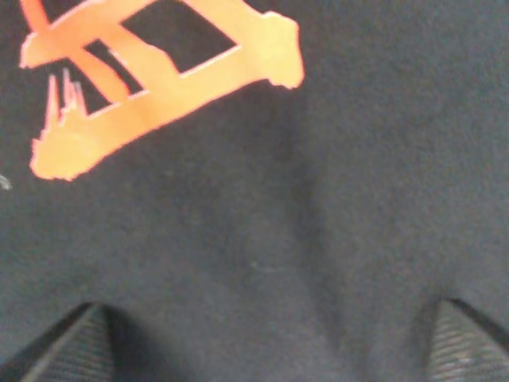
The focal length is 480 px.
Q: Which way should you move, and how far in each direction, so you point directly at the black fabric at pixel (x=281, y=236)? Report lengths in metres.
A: Right 0.002 metres; up 0.021 metres.
